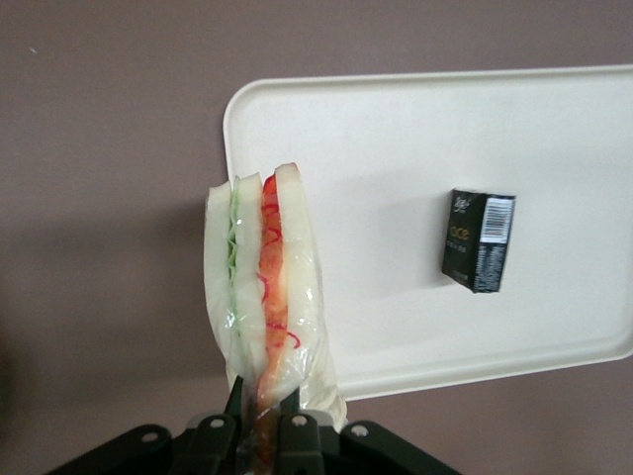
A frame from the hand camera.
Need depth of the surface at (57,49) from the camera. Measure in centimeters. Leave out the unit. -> 26.5
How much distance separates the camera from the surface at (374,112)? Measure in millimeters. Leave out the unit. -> 302
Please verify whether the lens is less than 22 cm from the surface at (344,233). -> no
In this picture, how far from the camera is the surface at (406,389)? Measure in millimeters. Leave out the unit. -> 350
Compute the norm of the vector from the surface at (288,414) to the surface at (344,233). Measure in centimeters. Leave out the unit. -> 21.1
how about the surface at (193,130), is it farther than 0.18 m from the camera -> yes
